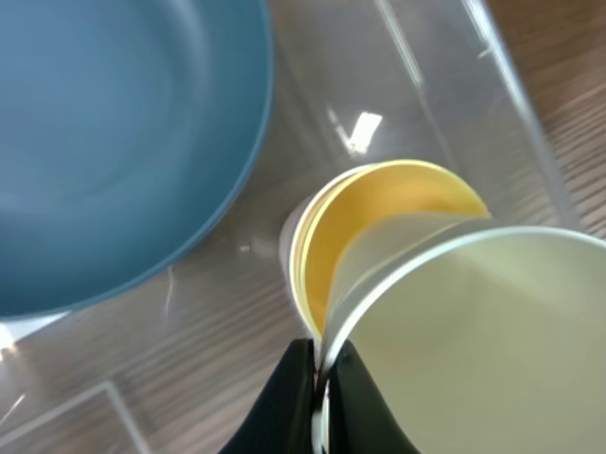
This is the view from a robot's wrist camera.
sideways + vertical offset from gripper axis to the blue plate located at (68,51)
No need to be exact. Write numbers in words.
Five inches left, one inch up.
Robot, how far forward along the gripper's pointing direction is the blue plate from your fingertips? No need to be exact. Write numbers in words.
Six inches.
